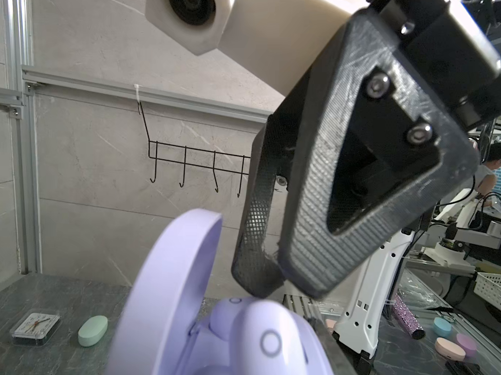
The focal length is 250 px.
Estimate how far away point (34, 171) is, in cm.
64.3
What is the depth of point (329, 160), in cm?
7.3
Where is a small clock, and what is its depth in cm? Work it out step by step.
Pixel: (36, 326)
Endpoints: (34, 345), (36, 309)
Span in pixels = sqrt((36 - 34)^2 + (345 - 309)^2) = 36 px
Actual span: about 6.7 cm
Depth = focal length * actual span / span in pixels = 250 * 6.7 / 36 = 46.5 cm
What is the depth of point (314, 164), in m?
0.071
